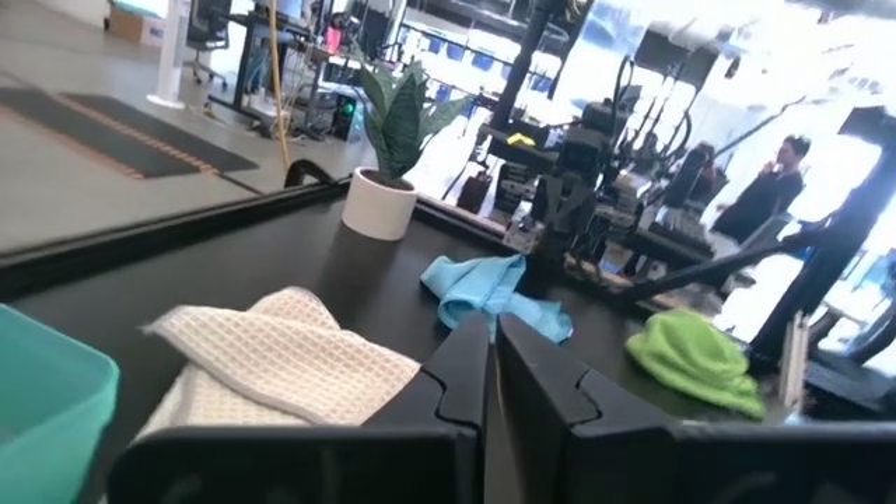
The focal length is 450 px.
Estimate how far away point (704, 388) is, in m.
0.546
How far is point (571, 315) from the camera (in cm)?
64.1
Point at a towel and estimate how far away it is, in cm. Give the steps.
Location: (692, 357)
Edges: (646, 321), (763, 414)
Span in the image = √((763 − 646)² + (414 − 321)²) = 149 px
Physical span ≈ 17.4 cm
Depth = focal length × physical span / span in the image = 450 × 17.4 / 149 = 52.6 cm
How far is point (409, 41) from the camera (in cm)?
418.4
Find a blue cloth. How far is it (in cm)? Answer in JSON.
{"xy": [471, 286], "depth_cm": 51.3}
